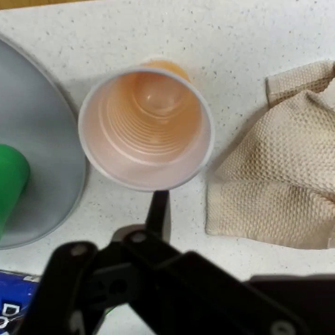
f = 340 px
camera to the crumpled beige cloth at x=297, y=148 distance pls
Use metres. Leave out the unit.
0.312
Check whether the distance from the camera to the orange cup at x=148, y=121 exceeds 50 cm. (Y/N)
N
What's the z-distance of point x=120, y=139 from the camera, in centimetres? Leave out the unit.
26.8
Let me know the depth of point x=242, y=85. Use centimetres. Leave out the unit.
32.7
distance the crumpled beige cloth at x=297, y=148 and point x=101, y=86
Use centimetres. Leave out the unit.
19.0
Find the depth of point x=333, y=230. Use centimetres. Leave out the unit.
31.6
